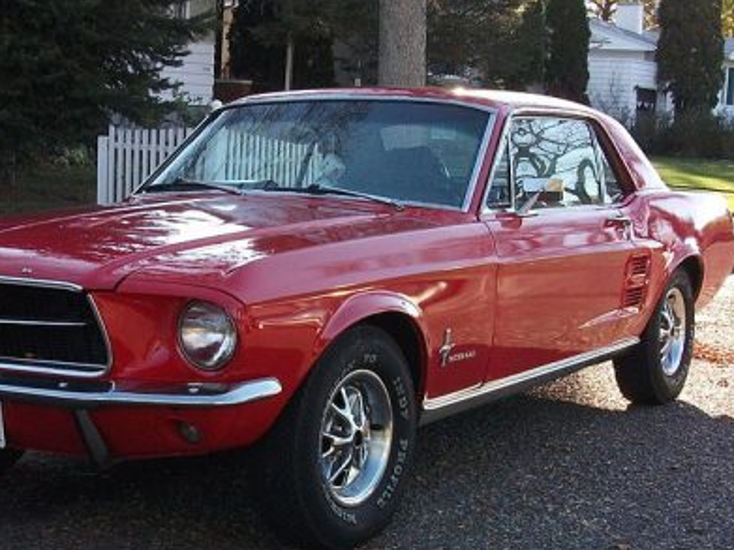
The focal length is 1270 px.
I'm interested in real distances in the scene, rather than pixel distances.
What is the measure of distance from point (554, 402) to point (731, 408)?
98cm

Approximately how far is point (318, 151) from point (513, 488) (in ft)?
5.53

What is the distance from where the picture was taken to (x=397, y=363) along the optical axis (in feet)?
14.9

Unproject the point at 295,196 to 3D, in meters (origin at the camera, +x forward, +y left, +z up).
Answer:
(5.39, 0.30, 0.34)

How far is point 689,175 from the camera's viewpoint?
26781 mm

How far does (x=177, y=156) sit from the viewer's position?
19.8 feet

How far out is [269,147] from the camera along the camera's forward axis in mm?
5840

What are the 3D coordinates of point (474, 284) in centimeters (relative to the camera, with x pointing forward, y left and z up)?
(502, -42, -4)

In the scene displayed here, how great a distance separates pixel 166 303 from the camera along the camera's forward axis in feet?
12.6

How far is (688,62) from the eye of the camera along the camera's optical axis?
43044 millimetres

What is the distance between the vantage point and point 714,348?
29.8ft

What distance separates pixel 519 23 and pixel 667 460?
901 inches

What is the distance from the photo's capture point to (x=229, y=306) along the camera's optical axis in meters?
3.83

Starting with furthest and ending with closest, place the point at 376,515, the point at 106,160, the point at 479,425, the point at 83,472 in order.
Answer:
the point at 106,160
the point at 479,425
the point at 83,472
the point at 376,515

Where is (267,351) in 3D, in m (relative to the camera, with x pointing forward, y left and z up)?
(3.95, 0.31, -0.24)

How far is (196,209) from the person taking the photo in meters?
5.13

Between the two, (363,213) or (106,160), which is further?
(106,160)

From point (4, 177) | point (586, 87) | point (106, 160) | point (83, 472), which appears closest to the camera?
point (83, 472)

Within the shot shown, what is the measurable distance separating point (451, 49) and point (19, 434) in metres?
23.7

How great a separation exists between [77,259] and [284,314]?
699 mm

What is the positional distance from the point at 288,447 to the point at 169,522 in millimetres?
874

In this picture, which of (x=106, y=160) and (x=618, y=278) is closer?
(x=618, y=278)

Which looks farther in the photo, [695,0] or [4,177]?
[695,0]
